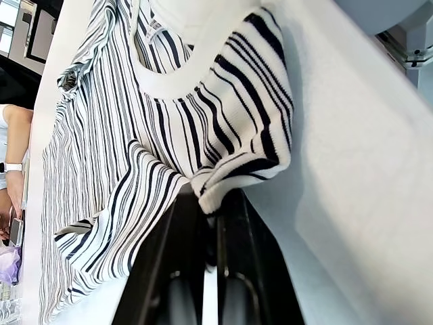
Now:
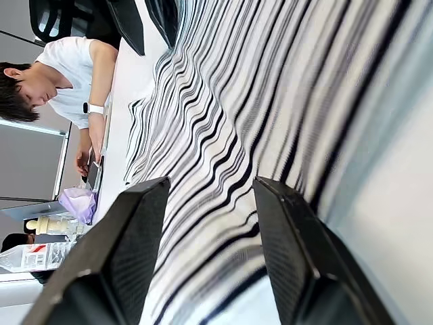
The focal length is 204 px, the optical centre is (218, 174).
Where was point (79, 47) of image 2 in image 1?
out of view
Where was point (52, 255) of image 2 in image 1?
out of view
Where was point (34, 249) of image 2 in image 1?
out of view
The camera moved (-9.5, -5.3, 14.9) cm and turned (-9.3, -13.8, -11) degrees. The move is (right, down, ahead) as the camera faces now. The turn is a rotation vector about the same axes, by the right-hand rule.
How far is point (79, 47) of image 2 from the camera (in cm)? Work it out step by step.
In image 1: out of view, so can't triangulate
Depth by eye ~ 86.6 cm
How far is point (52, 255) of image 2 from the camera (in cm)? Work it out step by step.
In image 1: out of view, so can't triangulate
Depth by eye ~ 54.7 cm
